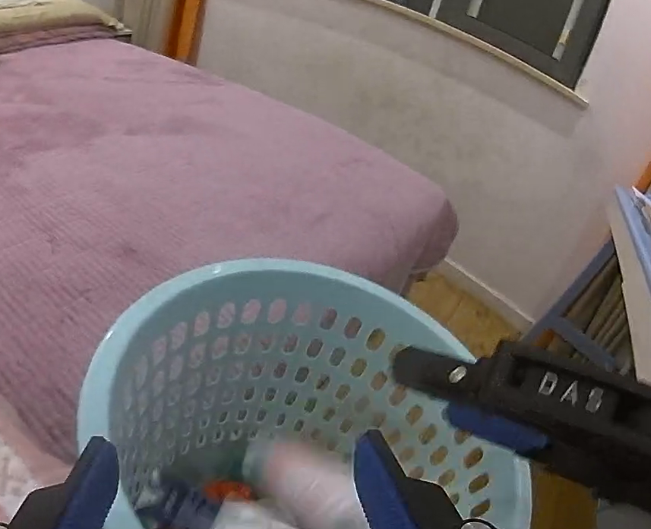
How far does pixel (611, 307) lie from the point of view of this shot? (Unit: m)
1.484m
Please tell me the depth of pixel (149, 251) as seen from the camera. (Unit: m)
0.561m
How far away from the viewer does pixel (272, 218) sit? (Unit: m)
0.730m
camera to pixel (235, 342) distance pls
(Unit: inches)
13.0in
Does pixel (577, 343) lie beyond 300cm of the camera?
nope
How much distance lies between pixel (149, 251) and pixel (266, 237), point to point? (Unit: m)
0.181m
